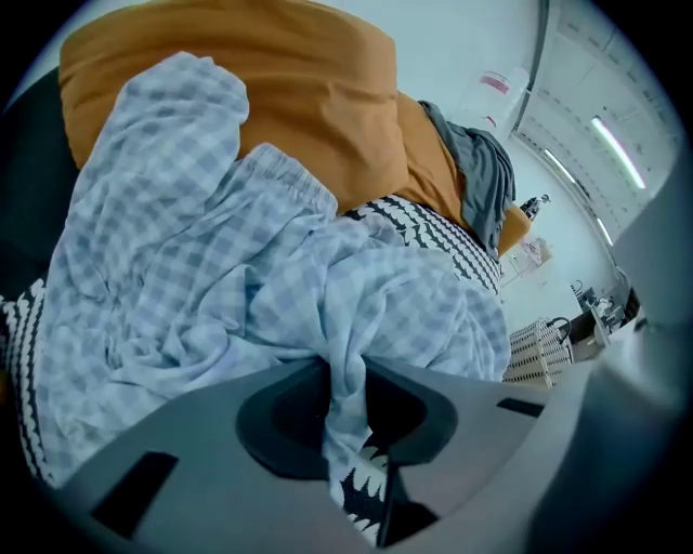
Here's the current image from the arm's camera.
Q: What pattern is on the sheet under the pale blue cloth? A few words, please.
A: Black and white rows of jagged shapes
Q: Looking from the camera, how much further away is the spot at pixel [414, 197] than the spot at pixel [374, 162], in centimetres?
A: 16.9
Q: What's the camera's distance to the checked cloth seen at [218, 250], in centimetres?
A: 9.6
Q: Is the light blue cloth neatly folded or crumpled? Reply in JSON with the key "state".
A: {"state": "crumpled"}
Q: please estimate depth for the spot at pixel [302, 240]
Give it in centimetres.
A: 11.6
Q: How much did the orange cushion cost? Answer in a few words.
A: Can't tell from the photo
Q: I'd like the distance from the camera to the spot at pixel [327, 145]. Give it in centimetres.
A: 14.1
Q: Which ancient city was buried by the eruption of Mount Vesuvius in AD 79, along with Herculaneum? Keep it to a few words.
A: Pompeii
